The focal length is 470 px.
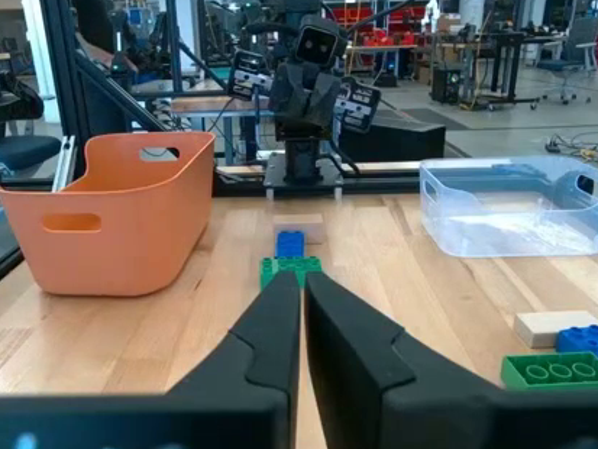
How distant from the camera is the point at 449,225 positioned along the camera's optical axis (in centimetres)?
54.3

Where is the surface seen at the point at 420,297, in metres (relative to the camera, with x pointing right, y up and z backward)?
(0.116, -0.070, -0.462)

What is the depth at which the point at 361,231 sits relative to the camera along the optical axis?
2.019 ft

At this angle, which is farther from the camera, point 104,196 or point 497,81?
point 497,81

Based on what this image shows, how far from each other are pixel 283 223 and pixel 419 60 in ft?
18.12

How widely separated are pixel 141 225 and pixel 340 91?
1.002 feet

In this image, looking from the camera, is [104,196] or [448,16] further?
[448,16]

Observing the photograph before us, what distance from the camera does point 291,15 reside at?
0.60 m

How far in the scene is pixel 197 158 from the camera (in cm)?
51.6

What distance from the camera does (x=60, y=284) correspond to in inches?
17.77

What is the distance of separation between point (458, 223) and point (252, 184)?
1.101 feet

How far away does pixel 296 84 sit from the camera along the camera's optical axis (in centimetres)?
55.4

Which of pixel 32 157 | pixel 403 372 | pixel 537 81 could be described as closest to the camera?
pixel 403 372

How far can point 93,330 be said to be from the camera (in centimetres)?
40.9

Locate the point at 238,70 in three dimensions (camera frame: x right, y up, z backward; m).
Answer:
(-0.074, 0.187, -0.558)

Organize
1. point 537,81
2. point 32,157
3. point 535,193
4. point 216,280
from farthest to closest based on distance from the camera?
point 537,81 > point 32,157 > point 535,193 > point 216,280

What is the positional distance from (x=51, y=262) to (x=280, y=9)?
41.6 centimetres

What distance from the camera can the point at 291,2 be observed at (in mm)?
595

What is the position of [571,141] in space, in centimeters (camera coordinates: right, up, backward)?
(231.4, 71.3, -415.2)

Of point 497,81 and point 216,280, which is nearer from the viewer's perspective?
point 216,280

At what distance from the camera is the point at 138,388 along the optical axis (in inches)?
13.46

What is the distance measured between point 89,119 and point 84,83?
0.183ft

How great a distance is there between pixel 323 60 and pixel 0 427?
59.3 cm
